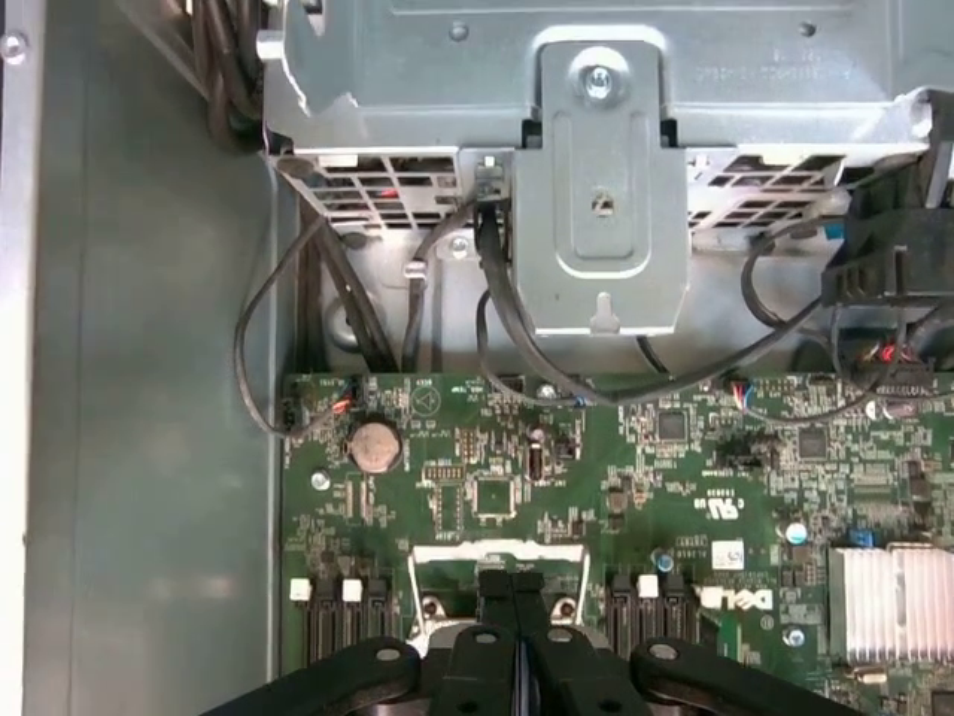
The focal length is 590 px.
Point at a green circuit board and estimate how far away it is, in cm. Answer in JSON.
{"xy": [693, 484], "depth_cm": 24.3}
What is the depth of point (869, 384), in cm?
23.7
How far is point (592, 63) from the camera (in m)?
0.168
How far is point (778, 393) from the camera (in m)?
0.245
